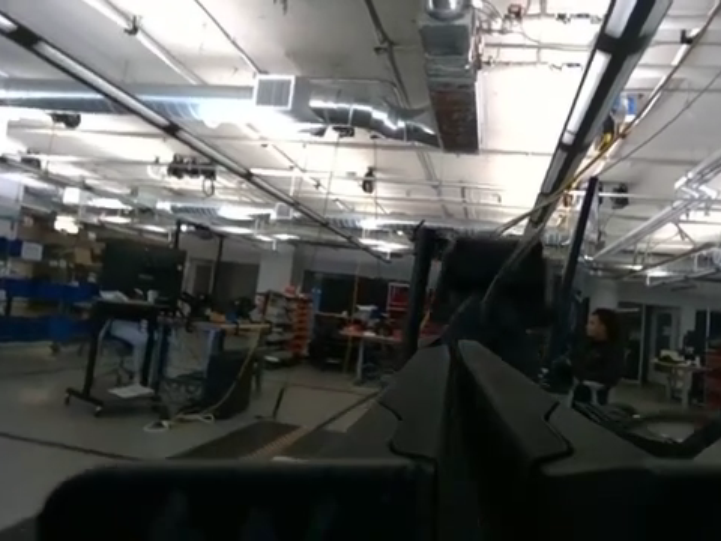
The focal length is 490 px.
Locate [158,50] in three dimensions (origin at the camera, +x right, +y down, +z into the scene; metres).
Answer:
(-1.586, -1.742, 4.023)

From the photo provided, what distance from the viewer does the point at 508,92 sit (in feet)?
12.19

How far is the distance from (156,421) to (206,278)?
2.02 metres

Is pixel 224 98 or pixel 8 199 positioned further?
pixel 8 199

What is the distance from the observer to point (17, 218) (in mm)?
6046

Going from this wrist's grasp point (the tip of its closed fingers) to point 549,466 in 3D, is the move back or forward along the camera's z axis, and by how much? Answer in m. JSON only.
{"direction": "back", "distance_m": 0.053}

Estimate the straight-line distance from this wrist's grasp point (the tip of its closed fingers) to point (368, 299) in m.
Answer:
6.20

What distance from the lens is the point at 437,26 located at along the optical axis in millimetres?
2778

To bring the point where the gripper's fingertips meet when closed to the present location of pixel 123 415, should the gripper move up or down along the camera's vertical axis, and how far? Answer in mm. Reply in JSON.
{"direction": "down", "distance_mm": 1338}

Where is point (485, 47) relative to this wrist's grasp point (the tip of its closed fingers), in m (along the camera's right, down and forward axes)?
(0.843, -1.551, 3.161)

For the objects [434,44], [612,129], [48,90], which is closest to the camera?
[434,44]

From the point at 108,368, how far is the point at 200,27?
3827 millimetres

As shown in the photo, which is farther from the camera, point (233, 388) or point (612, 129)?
point (233, 388)

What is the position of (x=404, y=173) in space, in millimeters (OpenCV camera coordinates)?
(542, -1155, 5802)

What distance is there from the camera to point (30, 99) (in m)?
4.73

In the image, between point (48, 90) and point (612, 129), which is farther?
point (48, 90)

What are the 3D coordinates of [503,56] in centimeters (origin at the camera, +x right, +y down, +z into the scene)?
(100.4, -149.5, 331.2)

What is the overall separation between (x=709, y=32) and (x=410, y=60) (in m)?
1.97

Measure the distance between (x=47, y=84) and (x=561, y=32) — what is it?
441.7 cm

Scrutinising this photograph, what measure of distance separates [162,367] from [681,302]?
5911 millimetres

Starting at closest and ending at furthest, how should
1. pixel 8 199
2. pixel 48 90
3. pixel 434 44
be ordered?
pixel 434 44
pixel 48 90
pixel 8 199

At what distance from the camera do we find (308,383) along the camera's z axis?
6525 millimetres

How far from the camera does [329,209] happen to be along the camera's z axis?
20.854 feet

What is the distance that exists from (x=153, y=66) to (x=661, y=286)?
5.69m

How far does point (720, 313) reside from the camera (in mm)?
5112

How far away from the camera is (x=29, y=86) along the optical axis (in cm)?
468.9

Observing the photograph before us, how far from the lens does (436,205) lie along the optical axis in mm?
6212
